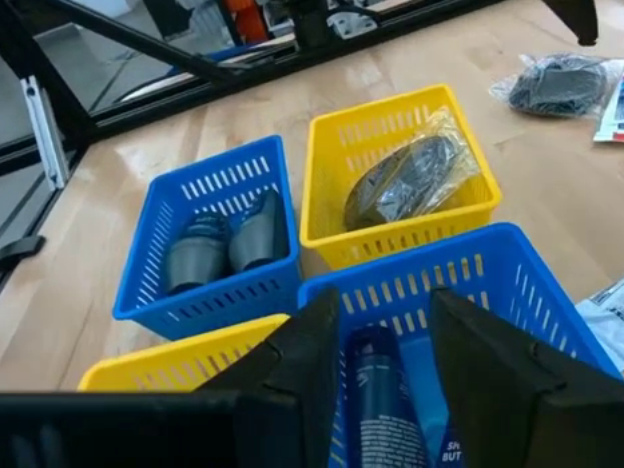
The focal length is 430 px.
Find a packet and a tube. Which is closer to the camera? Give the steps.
Packet: pixel (413, 174), depth ≈ 28.5 cm
Tube: pixel (372, 387), depth ≈ 19.6 cm
Comparison: 19.6 < 28.5
Closer: tube
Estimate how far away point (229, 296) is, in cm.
24.8
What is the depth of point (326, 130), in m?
0.35
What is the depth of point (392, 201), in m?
0.29
